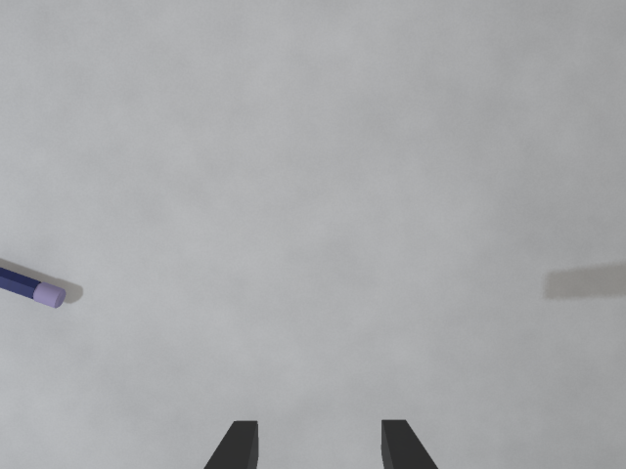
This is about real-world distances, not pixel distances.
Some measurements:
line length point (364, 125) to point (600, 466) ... 0.202 metres.
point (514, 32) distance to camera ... 0.232 metres.
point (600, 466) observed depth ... 0.271 metres.
